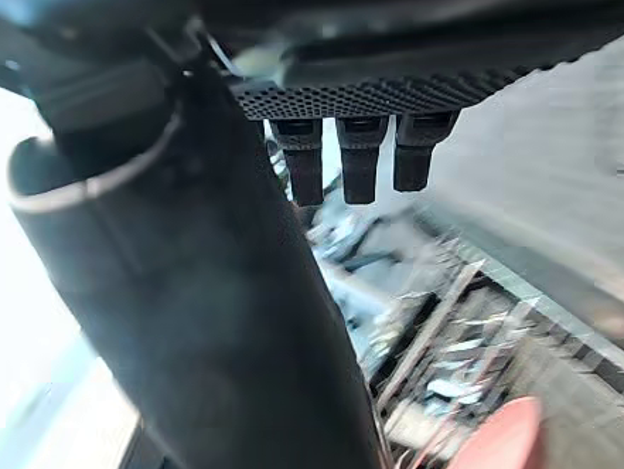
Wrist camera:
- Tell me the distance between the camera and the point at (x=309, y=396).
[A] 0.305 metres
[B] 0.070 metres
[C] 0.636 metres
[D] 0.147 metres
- B
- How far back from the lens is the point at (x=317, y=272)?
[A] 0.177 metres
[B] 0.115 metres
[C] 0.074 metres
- C
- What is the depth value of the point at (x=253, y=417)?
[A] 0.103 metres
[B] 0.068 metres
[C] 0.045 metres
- B
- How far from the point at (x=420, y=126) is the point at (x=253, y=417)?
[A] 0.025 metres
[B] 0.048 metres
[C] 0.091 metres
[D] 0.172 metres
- C
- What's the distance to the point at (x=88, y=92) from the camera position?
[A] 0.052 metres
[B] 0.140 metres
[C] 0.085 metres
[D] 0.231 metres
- A
